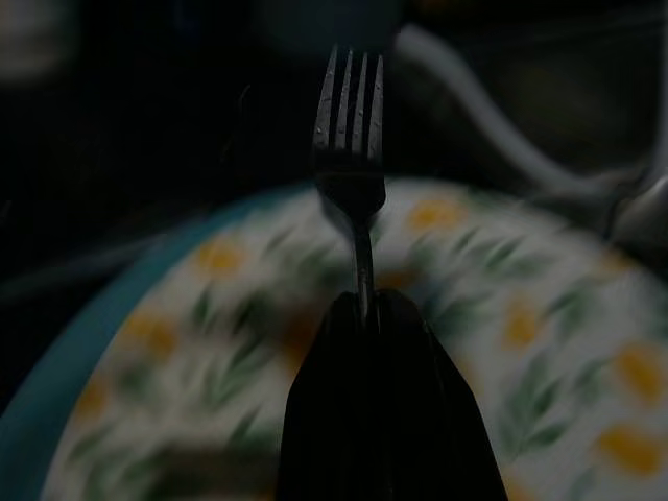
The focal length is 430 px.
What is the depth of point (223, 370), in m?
0.130
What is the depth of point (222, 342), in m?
0.136
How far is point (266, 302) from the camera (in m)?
0.144
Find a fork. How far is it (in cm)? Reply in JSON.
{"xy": [349, 176], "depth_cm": 14.0}
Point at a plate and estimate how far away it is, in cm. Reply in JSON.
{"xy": [548, 320], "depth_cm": 14.4}
